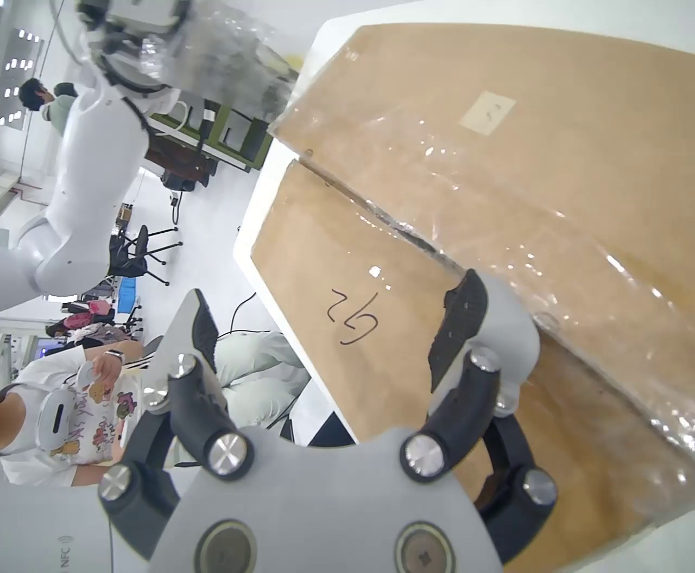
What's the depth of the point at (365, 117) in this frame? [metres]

0.178 metres

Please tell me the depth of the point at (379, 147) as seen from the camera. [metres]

0.166 metres

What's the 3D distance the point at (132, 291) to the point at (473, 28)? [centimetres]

466.9 centimetres

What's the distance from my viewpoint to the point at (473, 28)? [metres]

0.134 metres

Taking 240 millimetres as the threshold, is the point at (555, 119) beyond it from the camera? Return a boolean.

False

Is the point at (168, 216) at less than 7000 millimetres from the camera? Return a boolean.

True

